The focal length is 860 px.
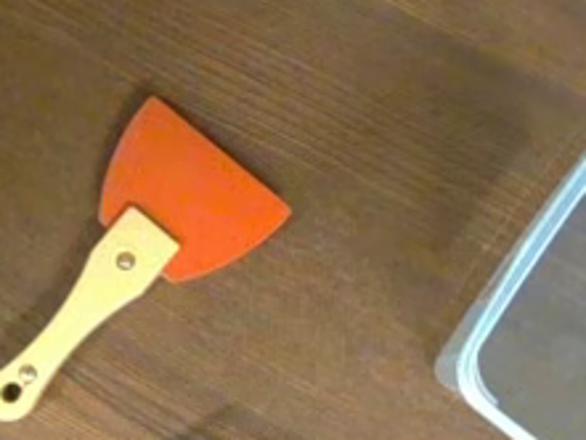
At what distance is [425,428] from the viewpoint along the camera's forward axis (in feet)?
1.49

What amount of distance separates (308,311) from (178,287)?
0.07 meters

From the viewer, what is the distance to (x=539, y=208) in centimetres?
47.9

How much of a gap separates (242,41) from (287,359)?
17.8cm

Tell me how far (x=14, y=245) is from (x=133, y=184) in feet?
0.24

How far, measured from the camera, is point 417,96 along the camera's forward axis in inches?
19.13

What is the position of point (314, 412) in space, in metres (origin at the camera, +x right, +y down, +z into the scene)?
(0.009, 0.099, 0.452)

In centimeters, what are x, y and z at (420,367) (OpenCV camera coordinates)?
(6.4, 7.6, 46.0)

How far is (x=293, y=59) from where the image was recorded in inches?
19.11

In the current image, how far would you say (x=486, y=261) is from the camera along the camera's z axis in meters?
0.47

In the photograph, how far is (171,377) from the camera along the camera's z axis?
0.45 metres

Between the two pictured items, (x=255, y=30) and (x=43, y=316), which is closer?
(x=43, y=316)

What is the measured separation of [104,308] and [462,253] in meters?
0.19

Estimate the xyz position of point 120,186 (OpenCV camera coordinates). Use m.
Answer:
(-0.093, -0.018, 0.454)

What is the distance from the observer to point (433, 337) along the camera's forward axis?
46.3 cm

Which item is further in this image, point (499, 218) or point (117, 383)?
point (499, 218)

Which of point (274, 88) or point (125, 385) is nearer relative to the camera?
point (125, 385)

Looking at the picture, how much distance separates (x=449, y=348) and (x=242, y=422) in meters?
0.11

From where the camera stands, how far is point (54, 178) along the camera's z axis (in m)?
0.47

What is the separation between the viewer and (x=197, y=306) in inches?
18.01

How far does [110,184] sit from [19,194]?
0.05m
